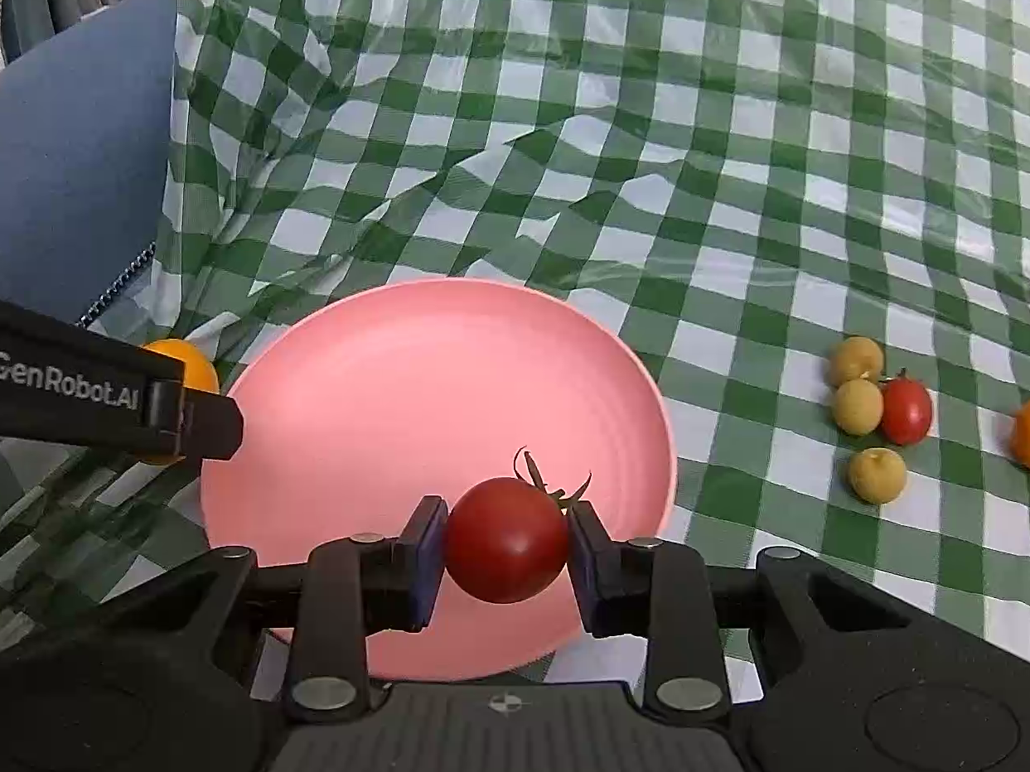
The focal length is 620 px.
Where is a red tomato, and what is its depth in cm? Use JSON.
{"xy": [507, 537], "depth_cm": 12.5}
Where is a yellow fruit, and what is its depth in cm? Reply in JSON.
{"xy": [857, 406], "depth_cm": 26.4}
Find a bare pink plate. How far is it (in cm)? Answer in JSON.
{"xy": [397, 394], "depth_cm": 29.3}
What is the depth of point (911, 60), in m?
0.369
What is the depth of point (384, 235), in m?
0.372
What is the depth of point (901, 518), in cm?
23.9
